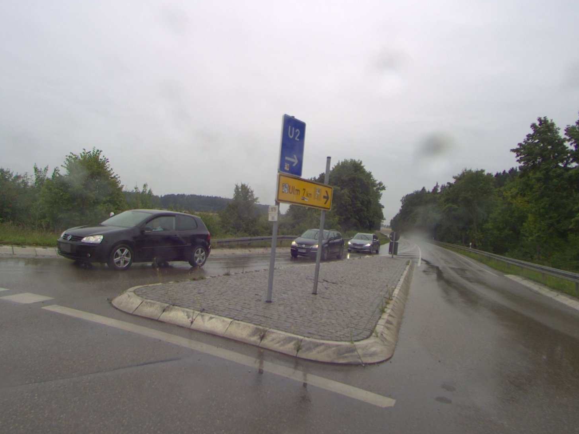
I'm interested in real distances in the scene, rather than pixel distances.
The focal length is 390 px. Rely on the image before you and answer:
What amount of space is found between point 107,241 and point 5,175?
16827 mm

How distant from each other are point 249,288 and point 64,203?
14898mm

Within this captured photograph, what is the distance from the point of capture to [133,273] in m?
8.63

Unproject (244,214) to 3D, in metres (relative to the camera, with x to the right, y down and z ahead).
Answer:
(-3.75, -0.24, 32.63)

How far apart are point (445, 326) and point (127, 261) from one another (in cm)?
689

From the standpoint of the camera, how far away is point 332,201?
25.1 feet

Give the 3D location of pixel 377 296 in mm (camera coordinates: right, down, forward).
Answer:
(1801, 1586, 8203)

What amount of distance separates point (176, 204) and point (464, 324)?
2715cm

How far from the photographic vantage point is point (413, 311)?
8110mm

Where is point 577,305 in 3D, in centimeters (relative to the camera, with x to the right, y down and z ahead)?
(859, 257, 1219)

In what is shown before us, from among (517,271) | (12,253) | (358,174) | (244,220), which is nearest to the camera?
(12,253)

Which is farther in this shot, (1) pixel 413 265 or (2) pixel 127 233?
(1) pixel 413 265

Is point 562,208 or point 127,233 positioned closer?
point 127,233

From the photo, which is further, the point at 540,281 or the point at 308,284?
the point at 540,281

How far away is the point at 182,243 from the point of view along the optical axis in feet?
33.5

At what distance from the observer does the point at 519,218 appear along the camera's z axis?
156 ft

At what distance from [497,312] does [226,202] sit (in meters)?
25.5

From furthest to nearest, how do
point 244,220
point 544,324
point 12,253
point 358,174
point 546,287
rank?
point 358,174
point 244,220
point 546,287
point 12,253
point 544,324

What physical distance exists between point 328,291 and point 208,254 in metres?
4.72

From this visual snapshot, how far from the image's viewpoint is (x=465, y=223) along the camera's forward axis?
71.0 metres

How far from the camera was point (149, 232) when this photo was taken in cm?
946

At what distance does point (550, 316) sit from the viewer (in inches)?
383

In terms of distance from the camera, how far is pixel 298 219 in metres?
45.2
